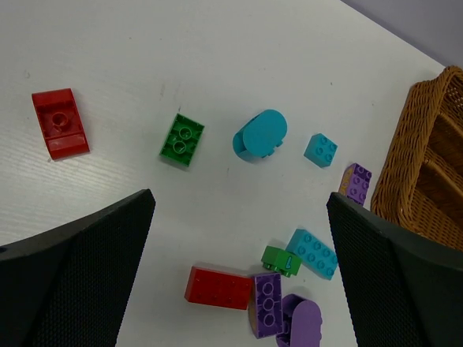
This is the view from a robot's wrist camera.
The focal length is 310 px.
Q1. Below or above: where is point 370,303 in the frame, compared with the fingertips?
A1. below

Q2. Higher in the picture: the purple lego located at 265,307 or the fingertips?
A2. the fingertips

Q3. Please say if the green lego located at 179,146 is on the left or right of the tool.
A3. left

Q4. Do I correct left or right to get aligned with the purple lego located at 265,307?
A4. right

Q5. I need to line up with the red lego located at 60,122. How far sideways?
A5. 6.5 inches to the left

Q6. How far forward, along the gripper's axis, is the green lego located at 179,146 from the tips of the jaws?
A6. around 5.2 inches

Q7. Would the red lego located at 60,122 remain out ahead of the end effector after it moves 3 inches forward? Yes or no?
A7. yes

